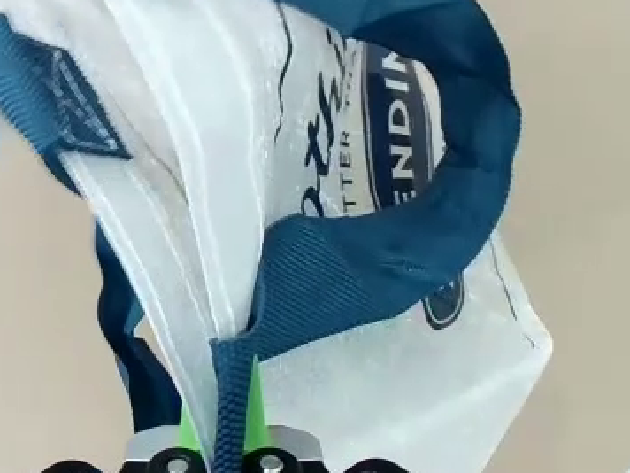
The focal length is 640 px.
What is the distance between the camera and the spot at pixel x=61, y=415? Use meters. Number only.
0.557
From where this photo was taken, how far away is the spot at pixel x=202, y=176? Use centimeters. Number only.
11.1
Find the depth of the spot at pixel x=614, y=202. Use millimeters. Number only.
499
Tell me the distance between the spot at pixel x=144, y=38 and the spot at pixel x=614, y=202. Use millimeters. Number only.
484
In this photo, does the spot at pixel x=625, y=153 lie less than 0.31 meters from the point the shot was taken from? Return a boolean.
false
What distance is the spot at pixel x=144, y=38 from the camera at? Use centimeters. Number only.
10.5
